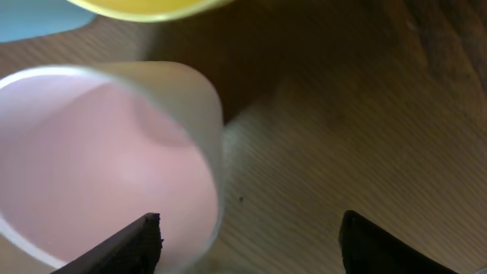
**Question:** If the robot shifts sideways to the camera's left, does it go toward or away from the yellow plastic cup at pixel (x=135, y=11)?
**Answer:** toward

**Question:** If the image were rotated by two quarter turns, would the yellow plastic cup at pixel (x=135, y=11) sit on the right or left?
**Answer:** right

